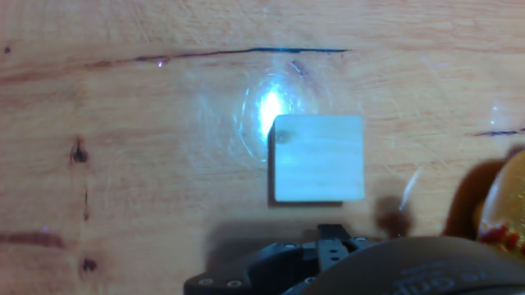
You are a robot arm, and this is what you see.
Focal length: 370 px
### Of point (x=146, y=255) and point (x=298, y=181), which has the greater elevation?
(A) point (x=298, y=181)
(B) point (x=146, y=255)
A

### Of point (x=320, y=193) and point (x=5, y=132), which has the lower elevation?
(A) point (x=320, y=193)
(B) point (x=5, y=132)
B

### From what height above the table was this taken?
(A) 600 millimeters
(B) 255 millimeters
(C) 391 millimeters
B

